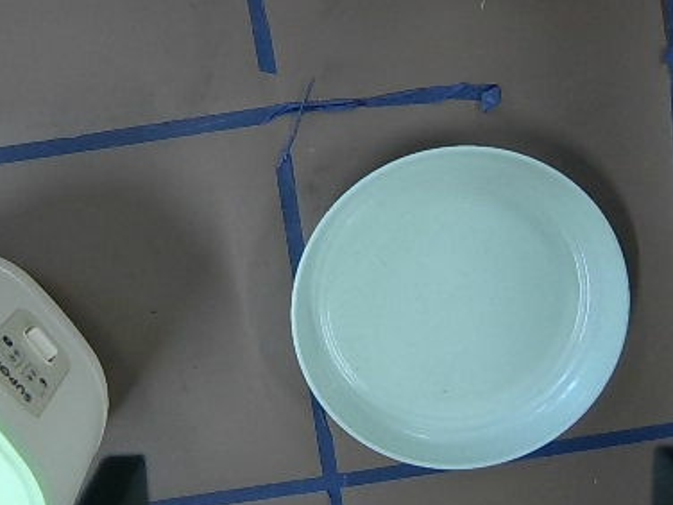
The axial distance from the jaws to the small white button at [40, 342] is 260 millimetres.
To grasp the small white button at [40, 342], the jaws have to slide left.
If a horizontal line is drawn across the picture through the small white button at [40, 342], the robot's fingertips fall below it.
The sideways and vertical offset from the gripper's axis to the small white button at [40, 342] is 163 millimetres to the left and 55 millimetres down.
